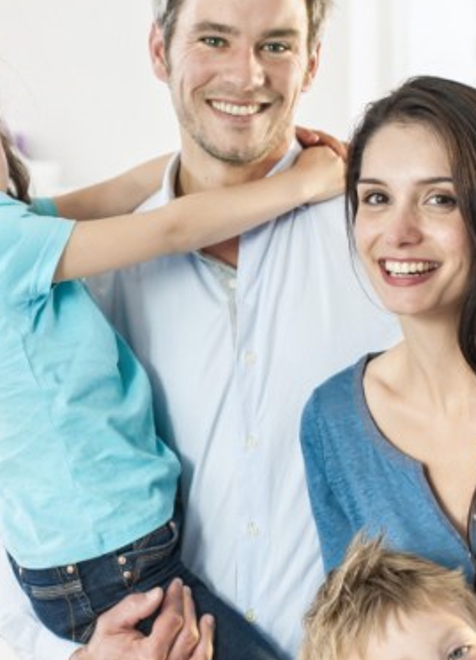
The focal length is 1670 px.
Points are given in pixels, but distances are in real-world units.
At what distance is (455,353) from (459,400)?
0.16 feet

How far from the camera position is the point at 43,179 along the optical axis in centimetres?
537

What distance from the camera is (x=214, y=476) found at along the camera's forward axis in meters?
1.95

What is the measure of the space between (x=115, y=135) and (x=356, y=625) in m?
4.08

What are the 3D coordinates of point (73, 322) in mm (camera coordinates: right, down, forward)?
(-191, -8, 1935)

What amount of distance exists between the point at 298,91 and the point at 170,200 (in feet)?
0.67

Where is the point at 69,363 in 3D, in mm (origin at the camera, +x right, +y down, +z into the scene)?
(-192, 38, 1909)

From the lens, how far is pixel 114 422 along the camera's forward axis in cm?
191

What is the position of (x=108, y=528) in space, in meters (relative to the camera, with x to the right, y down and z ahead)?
(-0.15, 0.23, 1.90)

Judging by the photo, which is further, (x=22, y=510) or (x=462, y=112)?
(x=22, y=510)

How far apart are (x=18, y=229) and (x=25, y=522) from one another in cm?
34

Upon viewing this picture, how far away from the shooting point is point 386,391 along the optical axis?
1734 mm

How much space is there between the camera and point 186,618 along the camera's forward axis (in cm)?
188

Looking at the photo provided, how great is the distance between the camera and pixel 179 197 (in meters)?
2.04

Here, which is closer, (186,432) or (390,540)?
(390,540)

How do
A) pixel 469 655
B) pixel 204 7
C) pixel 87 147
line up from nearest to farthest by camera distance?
pixel 469 655 → pixel 204 7 → pixel 87 147

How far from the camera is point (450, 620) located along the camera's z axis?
1558 millimetres

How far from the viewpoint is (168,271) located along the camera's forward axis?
202 cm

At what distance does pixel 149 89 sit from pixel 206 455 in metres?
3.68

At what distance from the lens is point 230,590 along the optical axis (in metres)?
1.95

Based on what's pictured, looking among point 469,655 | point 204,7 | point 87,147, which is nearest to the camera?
point 469,655

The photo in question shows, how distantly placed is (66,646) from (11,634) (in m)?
0.13

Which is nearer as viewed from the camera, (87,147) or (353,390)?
(353,390)
